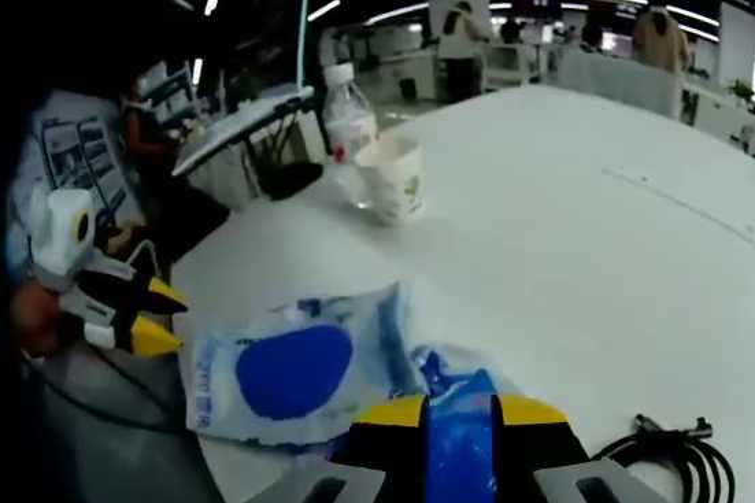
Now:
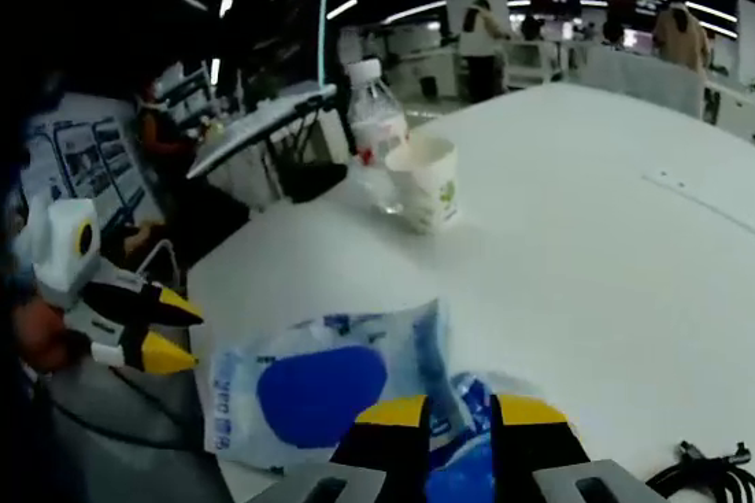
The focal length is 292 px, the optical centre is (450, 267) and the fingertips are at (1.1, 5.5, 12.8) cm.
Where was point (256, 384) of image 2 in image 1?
[235, 364]
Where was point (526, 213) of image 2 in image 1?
[488, 205]
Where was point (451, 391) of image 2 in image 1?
[408, 361]
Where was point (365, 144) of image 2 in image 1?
[338, 143]
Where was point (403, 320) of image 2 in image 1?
[369, 301]
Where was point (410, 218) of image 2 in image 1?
[378, 211]
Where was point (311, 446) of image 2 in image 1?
[284, 417]
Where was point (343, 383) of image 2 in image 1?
[312, 359]
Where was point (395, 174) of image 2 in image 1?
[364, 170]
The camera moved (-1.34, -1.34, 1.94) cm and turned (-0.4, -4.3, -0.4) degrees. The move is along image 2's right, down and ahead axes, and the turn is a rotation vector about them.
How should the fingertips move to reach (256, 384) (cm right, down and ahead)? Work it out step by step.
In image 1: (235, 364)
Lens distortion: too large to triangulate
Depth ≈ 17.9 cm
Right of the camera ≈ -15.2 cm
Down from the camera ≈ 9.2 cm
Offset = (right, down, depth) - fingertips = (-15.2, 9.2, 17.9) - (1.1, 5.5, 12.8) = (-16.3, 3.7, 5.1) cm
Between the fingers? no
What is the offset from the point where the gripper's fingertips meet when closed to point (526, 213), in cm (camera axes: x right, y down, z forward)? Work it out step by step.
In image 1: (488, 205)
Lens distortion: too large to triangulate
Depth ≈ 29.4 cm
Right of the camera ≈ 8.0 cm
Down from the camera ≈ -5.7 cm
Offset = (right, down, depth) - fingertips = (8.0, -5.7, 29.4) - (1.1, 5.5, 12.8) = (6.9, -11.2, 16.6) cm
Between the fingers? no
